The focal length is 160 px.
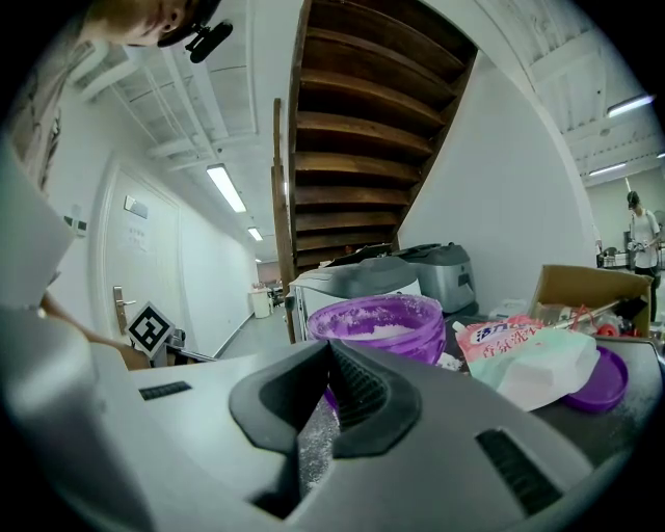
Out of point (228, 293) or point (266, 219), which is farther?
point (266, 219)

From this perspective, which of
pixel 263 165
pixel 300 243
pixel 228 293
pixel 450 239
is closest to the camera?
pixel 450 239

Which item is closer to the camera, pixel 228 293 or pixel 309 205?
pixel 309 205

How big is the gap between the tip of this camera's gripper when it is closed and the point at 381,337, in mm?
184

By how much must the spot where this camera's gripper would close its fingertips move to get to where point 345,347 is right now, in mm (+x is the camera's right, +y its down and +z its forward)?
(15, 0, -13)

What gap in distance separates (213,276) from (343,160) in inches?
102.79

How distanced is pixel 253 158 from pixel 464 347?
247.6 cm

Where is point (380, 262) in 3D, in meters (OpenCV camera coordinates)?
(0.178, -0.009, 0.577)

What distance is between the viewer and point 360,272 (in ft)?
1.777

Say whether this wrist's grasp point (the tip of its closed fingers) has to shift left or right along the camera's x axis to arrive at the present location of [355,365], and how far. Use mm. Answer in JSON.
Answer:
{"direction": "right", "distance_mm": 19}

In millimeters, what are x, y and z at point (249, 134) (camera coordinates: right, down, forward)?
(-769, -1197, 1090)

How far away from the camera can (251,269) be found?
13.858 ft

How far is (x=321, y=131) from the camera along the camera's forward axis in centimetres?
81.1

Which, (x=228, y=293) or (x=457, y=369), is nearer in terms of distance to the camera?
(x=457, y=369)

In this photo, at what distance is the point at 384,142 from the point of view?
0.968 meters

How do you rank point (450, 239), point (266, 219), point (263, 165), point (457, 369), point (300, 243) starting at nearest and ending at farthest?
point (457, 369) → point (450, 239) → point (300, 243) → point (263, 165) → point (266, 219)

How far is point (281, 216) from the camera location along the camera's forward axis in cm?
161.1

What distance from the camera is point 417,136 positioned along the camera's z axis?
1.017 meters

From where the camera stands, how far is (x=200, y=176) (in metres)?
1.698

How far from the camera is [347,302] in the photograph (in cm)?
26.9

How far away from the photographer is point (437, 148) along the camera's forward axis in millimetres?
1025

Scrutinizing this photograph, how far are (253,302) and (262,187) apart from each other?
125.93 inches

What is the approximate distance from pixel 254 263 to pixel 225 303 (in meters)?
1.829

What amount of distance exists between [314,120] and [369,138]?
402 millimetres

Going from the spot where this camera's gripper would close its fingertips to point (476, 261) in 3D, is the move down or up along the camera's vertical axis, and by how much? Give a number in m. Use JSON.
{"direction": "up", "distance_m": 0.078}

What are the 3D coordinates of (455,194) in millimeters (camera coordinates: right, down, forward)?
(997, -572, 1027)

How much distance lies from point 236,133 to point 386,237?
6.496 feet
